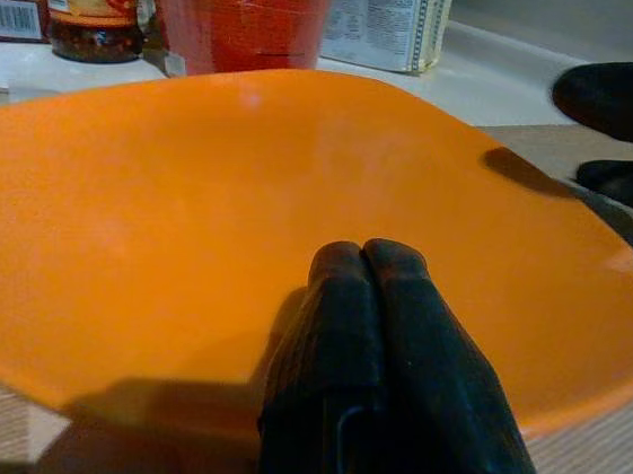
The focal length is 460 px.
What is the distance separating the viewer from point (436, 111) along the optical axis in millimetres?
234

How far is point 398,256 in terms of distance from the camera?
0.086 m

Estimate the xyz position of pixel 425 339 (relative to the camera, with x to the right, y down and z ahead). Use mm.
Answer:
(15, 14, 63)

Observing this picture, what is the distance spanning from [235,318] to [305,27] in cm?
22.5

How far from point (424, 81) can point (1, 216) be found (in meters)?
0.342

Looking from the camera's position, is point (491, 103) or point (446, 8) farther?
point (446, 8)

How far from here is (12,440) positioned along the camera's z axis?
3.53 inches

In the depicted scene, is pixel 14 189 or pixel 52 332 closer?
pixel 52 332

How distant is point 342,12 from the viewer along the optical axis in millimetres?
384

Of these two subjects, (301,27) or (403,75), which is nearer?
(301,27)

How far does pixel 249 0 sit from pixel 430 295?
0.773ft

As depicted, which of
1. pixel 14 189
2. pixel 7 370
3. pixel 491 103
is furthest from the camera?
pixel 491 103

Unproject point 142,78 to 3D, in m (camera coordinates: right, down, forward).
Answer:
(-0.114, -0.105, 0.300)

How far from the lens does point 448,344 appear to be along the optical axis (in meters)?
0.063

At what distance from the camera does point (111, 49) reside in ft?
1.016

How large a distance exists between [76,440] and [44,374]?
0.016m

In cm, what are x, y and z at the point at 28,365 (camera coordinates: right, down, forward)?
(-5.5, 2.4, 8.8)

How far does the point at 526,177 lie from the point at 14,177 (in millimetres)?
194

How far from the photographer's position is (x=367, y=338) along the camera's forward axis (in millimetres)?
64

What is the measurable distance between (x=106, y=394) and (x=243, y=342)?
30mm

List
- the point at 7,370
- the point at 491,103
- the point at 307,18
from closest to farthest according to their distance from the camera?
the point at 7,370
the point at 307,18
the point at 491,103

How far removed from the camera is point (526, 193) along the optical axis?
0.192m

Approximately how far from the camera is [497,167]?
20.6cm
